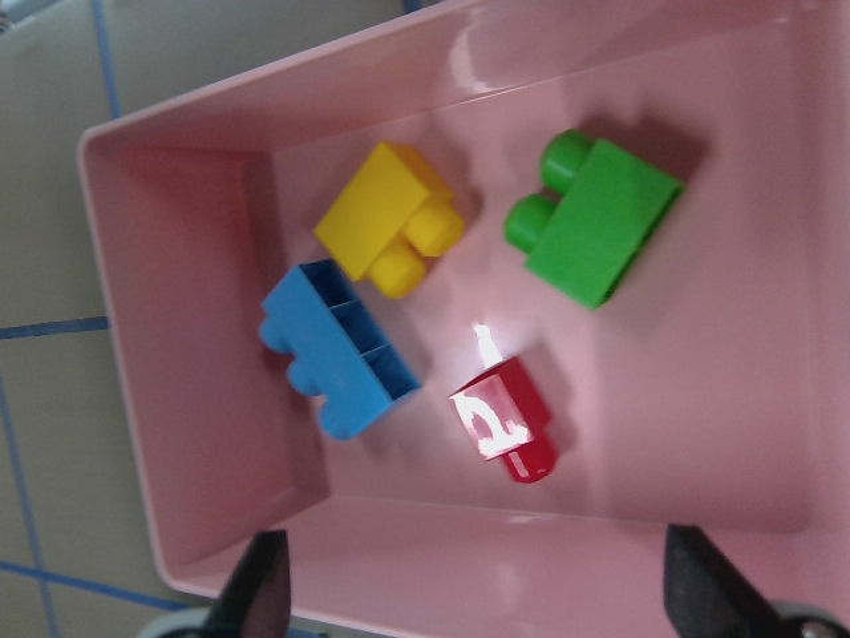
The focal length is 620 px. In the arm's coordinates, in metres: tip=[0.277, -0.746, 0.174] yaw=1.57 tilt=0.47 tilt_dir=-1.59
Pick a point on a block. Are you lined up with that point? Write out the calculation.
Block: pixel (316, 322)
Where the gripper would land: (602, 401)
Error right in the image ≈ -0.149 m
Error up in the image ≈ 0.038 m
Image right, in the arm's axes = (cos(yaw), sin(yaw)) = (cos(1.57), sin(1.57)) = (0.001, 1.000)
Image up, in the arm's axes = (-sin(yaw), cos(yaw)) = (-1.000, 0.001)
Move = error right × image right + error up × image up = -0.149 × (0.001, 1.000) + 0.038 × (-1.000, 0.001) = (-0.038, -0.149) m
New position = tip + move = (0.277, -0.746) + (-0.038, -0.149) = (0.239, -0.895) m
Length of the move = √((-0.038)² + (-0.149)²) = 0.154 m
Lined up (within 0.02 m)? 0.154 ≥ 0.02, so no
